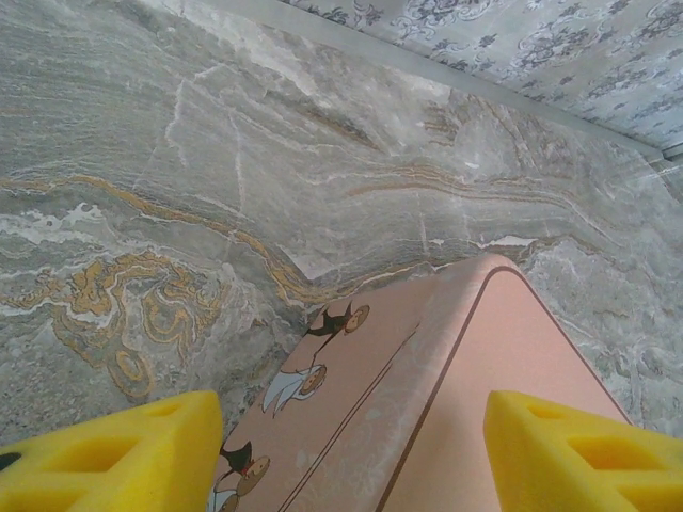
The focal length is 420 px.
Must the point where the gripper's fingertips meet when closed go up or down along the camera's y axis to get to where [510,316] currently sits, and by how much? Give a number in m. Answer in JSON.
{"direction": "up", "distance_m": 0.018}

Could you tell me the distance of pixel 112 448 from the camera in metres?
0.07

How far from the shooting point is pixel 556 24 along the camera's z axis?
0.29 meters

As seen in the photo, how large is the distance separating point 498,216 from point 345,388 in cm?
20.3

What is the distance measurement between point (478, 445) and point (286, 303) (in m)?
0.10

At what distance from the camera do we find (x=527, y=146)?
1.072 ft

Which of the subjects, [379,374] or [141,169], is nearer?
[379,374]

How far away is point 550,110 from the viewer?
15.74 inches

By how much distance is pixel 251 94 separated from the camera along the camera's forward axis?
0.19 meters

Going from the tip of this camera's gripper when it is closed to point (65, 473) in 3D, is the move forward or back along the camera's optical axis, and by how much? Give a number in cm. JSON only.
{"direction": "back", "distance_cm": 3.3}

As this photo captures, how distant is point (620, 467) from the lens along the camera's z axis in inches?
2.73

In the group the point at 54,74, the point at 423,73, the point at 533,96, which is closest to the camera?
the point at 54,74

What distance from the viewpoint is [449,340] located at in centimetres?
10.5

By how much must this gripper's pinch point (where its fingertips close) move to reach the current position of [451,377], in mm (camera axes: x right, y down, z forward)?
(24, -6, 8)

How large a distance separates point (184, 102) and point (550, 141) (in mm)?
302

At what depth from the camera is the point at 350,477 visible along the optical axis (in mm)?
88

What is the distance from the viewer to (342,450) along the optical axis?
9.7 centimetres

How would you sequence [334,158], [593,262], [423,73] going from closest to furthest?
[334,158] < [423,73] < [593,262]

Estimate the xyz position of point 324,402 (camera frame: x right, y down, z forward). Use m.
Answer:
(-0.006, 0.042, 0.121)

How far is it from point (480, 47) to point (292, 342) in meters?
0.26

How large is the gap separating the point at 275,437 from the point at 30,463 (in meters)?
0.07

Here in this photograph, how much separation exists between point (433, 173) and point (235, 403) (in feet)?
0.56

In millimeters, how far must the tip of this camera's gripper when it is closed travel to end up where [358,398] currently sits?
17

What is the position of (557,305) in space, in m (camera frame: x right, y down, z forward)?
(0.152, 0.035, 0.300)

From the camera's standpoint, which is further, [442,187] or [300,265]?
[442,187]

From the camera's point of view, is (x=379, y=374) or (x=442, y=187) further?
(x=442, y=187)

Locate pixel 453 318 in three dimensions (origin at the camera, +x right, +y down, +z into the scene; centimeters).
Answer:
(2.8, 1.6, 11.0)
